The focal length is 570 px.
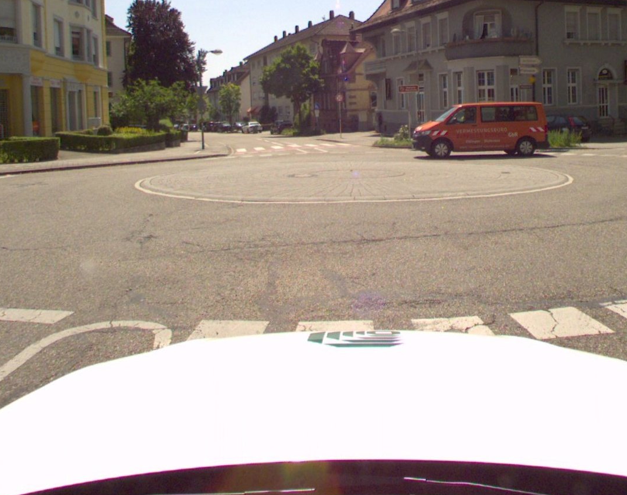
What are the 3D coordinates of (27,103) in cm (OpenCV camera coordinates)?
(-1306, -653, 2609)

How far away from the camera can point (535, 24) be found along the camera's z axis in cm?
3082

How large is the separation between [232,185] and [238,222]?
4109 millimetres

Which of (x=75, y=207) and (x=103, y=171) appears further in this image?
(x=103, y=171)

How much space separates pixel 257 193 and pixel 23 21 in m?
21.3

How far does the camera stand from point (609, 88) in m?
34.2

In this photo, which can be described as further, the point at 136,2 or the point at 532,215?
the point at 136,2

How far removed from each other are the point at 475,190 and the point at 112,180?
897cm

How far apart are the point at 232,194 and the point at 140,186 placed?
2.96m

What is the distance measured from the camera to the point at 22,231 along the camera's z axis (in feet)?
27.2

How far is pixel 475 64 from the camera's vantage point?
30379 mm

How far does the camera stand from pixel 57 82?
103ft

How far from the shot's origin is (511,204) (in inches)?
339

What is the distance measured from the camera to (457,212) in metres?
8.08

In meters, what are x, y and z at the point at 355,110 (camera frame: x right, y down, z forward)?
(4.04, -12.50, 51.53)

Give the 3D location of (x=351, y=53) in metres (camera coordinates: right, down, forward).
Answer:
(3.69, -17.97, 51.53)

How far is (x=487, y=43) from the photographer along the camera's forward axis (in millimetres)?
29778

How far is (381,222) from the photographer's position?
7.58 m

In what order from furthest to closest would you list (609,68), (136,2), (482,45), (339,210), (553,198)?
1. (136,2)
2. (609,68)
3. (482,45)
4. (553,198)
5. (339,210)

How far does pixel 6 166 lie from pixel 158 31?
3771cm

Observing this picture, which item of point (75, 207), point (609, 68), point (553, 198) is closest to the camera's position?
point (553, 198)

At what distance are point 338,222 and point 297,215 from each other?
72 cm

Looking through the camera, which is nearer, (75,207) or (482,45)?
(75,207)
